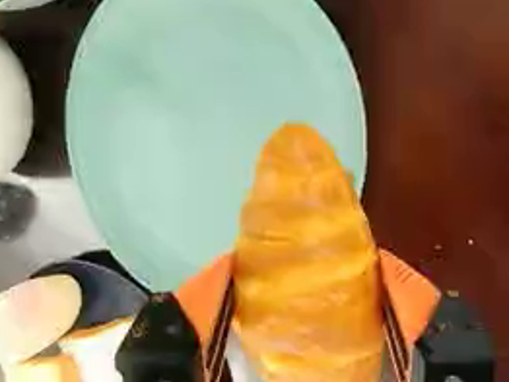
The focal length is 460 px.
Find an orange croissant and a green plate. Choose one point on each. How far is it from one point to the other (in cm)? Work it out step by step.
Orange croissant: at (307, 254), depth ≈ 16.7 cm
Green plate: at (206, 51), depth ≈ 32.1 cm
Difference across the image ≈ 14.2 cm
Depth difference = 32.1 - 16.7 = 15.4 cm
Straight-line distance = √(difference across the image² + depth difference²) = √(14.2² + 15.4²) = 20.9 cm
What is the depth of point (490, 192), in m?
0.269
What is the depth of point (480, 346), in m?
0.130
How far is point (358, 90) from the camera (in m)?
0.274
